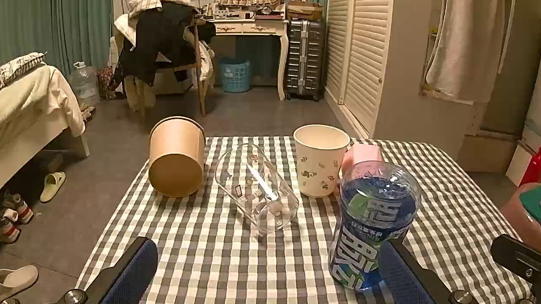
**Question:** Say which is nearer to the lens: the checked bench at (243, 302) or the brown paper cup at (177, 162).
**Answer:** the checked bench

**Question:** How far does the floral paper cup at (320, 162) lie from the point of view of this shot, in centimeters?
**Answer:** 32.3 centimeters

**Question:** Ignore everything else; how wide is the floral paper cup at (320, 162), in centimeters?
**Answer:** 5.7 centimeters

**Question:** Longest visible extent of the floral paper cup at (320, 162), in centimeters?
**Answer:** 9.8 centimeters

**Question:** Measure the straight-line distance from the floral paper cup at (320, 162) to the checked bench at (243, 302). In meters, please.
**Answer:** 0.184 meters

